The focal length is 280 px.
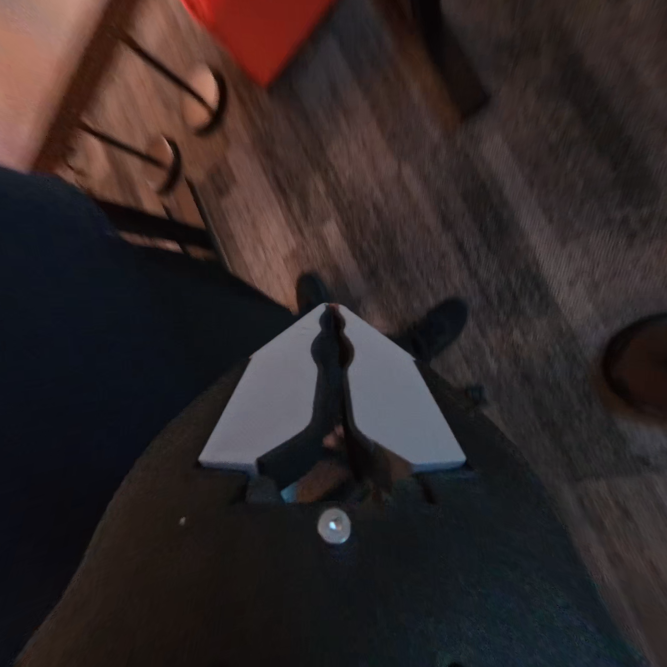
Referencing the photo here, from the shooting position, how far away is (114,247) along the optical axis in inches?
7.74

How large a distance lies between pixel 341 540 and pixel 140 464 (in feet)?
0.156

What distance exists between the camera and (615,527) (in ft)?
2.358

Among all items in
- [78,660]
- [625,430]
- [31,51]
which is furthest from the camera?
[625,430]

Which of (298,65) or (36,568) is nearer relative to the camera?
(36,568)

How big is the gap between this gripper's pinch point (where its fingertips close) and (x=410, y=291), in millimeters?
788

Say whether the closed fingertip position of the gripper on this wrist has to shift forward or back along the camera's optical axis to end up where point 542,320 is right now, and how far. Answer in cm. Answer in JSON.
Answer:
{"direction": "forward", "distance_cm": 59.6}

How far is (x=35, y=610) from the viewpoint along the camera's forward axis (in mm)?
121

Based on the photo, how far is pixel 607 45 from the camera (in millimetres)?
642

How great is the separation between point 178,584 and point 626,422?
1008 mm

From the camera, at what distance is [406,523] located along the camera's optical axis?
0.050m

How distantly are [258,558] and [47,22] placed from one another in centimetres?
48.3

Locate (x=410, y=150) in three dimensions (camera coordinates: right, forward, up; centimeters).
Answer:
(23.4, 84.9, 55.5)

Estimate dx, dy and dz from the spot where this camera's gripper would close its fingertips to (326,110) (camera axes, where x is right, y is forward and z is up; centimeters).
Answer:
(-2.4, 79.6, 74.2)

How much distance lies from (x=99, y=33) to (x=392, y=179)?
0.772 metres

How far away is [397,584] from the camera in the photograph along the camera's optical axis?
1.70 inches

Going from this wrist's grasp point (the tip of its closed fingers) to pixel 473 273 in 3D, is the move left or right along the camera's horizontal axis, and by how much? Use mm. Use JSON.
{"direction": "right", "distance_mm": 406}

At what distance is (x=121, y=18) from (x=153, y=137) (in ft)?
4.678

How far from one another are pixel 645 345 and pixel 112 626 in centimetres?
96.1

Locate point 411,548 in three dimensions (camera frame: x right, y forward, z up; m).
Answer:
(0.013, 0.047, -0.036)

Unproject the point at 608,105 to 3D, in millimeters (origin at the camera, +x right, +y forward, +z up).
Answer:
(641, 651, 531)

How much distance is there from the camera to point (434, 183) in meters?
0.829

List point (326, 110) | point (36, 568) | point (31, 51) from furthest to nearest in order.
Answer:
point (326, 110), point (31, 51), point (36, 568)

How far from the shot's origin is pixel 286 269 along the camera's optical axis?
1.085 meters

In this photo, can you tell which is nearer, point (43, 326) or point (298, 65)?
point (43, 326)

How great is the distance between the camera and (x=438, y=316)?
82.1 cm

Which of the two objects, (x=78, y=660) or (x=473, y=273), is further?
(x=473, y=273)
